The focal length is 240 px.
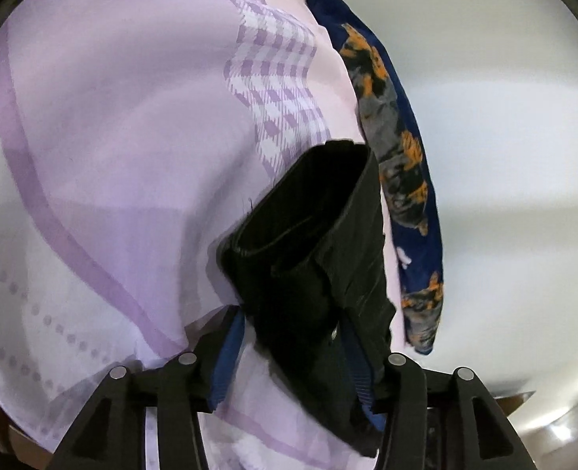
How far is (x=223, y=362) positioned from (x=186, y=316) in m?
0.03

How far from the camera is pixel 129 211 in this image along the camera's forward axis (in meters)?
0.08

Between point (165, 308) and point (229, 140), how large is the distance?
9.0 centimetres

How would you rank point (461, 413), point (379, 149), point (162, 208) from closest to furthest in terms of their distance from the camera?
point (461, 413) < point (162, 208) < point (379, 149)

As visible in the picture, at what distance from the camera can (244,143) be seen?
133 millimetres

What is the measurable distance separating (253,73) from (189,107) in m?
0.07

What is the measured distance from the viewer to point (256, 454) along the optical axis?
0.356 ft

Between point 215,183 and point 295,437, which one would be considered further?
point 295,437

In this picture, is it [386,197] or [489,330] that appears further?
[489,330]

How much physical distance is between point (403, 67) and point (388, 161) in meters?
0.26

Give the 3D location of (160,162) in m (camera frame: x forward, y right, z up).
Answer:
(0.087, -0.053, 0.030)

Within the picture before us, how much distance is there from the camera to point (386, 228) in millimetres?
485

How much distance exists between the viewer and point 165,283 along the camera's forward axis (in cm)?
8.7

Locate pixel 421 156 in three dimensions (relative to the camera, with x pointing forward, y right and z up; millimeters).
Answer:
(417, 262, 160)

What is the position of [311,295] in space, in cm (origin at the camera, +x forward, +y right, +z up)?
(10.9, 1.0, -2.8)

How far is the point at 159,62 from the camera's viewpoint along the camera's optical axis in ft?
0.26

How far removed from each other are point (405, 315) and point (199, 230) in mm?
749

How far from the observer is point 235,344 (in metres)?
0.10

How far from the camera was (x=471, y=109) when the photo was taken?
0.40 meters

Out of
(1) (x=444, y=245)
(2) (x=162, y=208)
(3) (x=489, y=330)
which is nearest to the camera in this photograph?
(2) (x=162, y=208)

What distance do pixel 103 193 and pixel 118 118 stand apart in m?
0.03

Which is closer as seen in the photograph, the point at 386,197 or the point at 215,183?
the point at 215,183

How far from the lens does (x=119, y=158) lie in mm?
72
